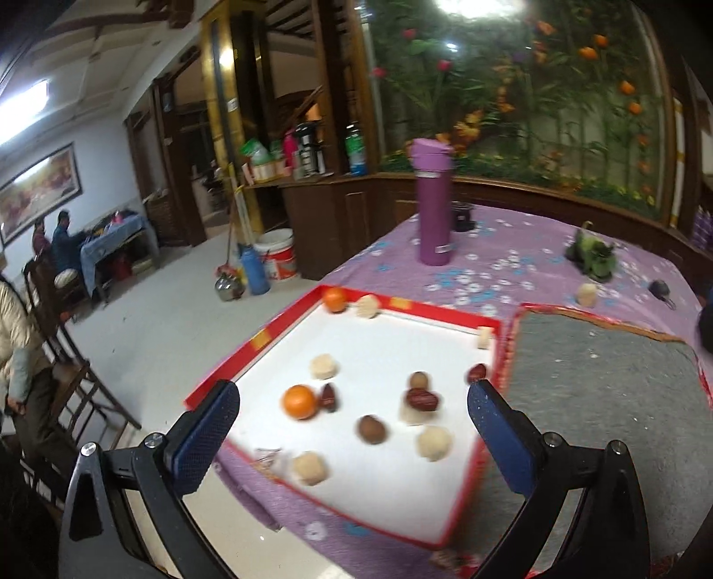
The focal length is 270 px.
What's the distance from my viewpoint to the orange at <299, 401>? 22.4 centimetres
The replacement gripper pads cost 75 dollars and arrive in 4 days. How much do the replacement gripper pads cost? 75 dollars
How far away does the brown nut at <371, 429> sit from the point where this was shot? 20.1 centimetres
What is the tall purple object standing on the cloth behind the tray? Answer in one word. Bottle
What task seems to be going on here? Picking up or sorting small food items
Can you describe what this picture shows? A two-fingered gripper reaches over a red-edged white tray holding small fruits and other pieces on a purple flowered cloth, with people sitting in the room behind.
